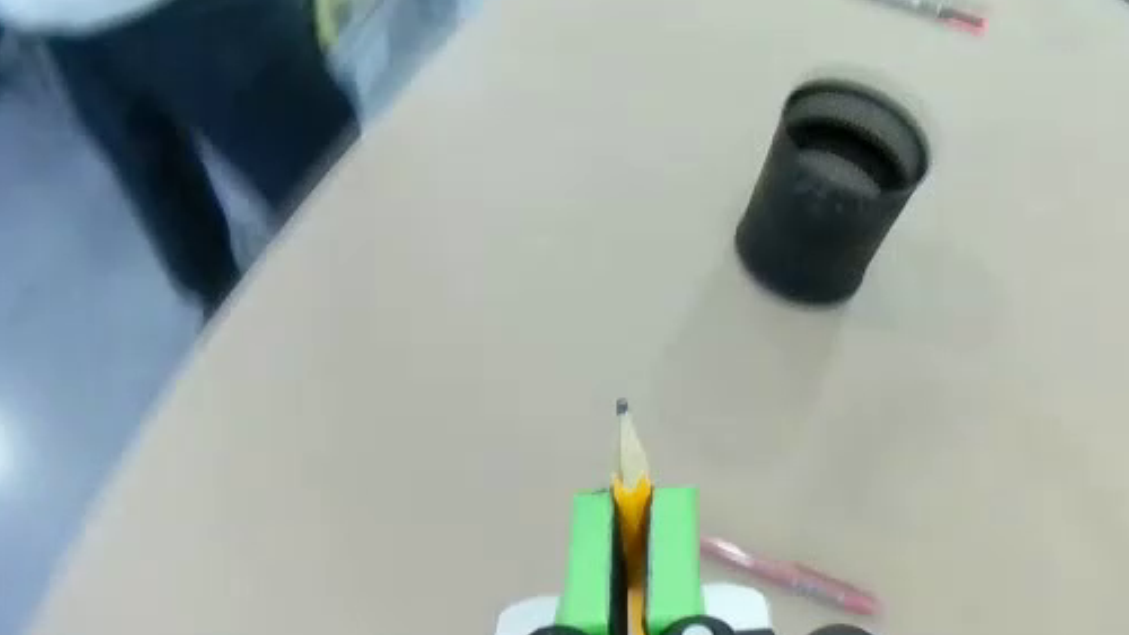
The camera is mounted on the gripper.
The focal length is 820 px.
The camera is 38 centimeters above the table.
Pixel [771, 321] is 0 centimeters above the table.
